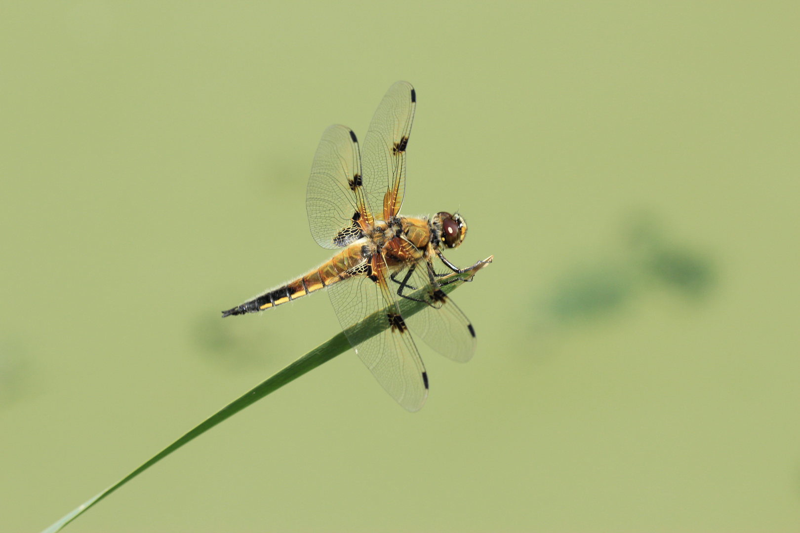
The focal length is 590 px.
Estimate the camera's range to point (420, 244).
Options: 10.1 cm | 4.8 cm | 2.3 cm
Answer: 10.1 cm
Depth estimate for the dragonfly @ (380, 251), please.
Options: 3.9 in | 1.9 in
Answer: 3.9 in
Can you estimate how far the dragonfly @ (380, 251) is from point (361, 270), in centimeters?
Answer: 0.5 cm
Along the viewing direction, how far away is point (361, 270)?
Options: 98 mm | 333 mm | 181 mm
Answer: 98 mm
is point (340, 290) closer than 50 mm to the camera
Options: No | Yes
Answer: No
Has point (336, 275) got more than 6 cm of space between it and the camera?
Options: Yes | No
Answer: Yes
